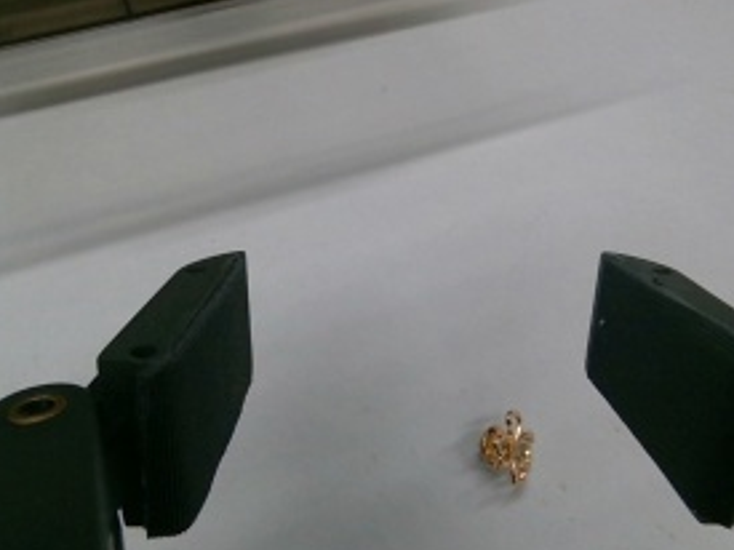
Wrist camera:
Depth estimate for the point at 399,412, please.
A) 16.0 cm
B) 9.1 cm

A

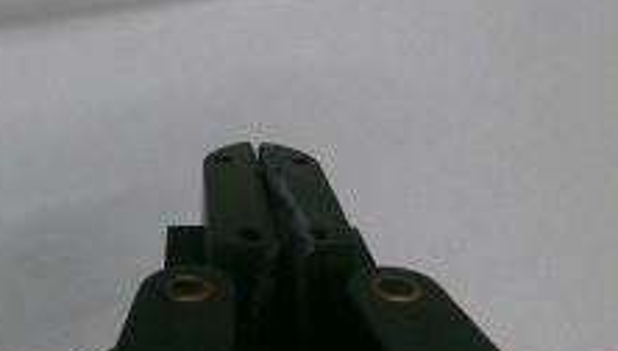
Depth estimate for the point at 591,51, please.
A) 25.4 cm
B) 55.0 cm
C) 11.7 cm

A

